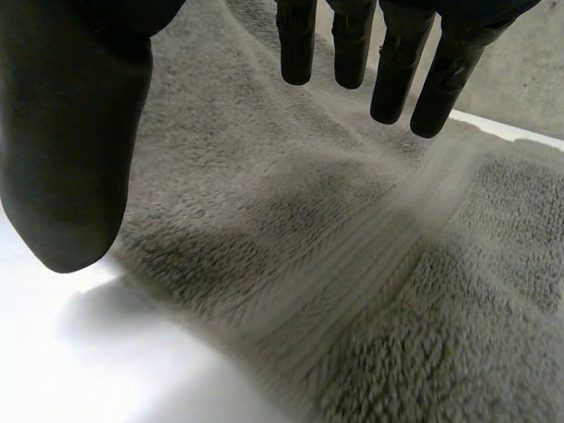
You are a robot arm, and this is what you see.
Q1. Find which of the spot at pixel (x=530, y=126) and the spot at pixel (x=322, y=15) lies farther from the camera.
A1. spot at pixel (x=322, y=15)

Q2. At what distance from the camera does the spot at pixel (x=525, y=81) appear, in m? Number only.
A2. 0.498

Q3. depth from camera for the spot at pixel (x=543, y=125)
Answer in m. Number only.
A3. 0.498

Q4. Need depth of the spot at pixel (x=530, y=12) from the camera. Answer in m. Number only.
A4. 0.474

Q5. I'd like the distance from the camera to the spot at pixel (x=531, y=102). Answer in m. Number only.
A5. 0.500

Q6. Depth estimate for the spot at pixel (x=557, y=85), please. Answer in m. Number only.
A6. 0.478

